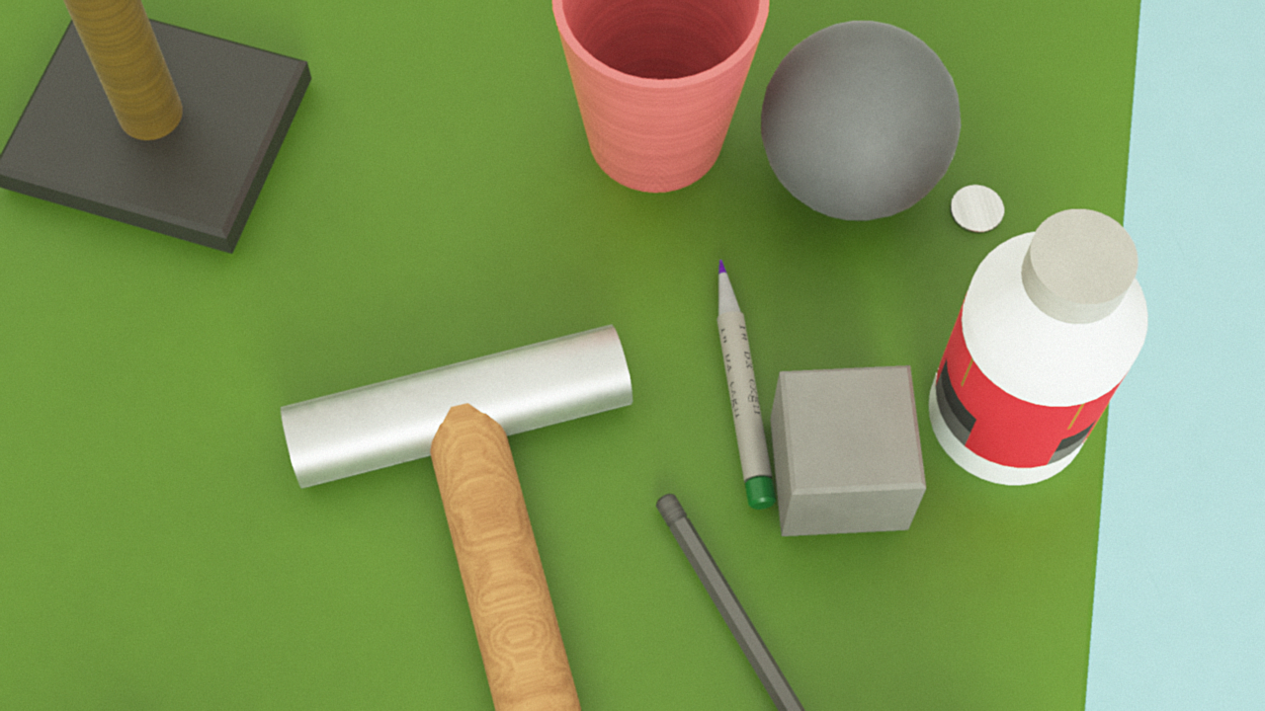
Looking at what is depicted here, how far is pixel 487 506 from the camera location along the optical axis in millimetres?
577

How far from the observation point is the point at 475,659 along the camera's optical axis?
0.583 metres

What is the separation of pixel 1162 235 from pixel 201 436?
99.8 cm

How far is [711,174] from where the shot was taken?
65.6 centimetres

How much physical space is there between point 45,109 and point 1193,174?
3.403 feet

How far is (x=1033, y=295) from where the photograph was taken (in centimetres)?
52.4

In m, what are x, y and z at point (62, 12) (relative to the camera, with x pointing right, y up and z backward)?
(-0.209, 0.126, -0.682)

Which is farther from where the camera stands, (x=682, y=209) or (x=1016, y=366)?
(x=682, y=209)

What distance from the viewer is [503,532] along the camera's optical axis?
574 mm

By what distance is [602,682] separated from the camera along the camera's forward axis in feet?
1.903

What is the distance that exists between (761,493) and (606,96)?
0.136 metres

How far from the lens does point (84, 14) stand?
57.5 cm

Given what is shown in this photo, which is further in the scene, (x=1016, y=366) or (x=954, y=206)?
(x=954, y=206)

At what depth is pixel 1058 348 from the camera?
1.741 ft

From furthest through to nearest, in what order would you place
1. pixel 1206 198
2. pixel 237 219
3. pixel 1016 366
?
pixel 1206 198, pixel 237 219, pixel 1016 366

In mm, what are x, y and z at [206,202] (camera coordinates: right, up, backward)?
(-145, 52, -633)

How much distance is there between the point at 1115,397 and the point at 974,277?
86.7cm

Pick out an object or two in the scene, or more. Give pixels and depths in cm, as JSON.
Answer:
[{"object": "cup", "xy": [652, 114], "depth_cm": 59.2}, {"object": "ball", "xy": [860, 120], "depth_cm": 59.4}]
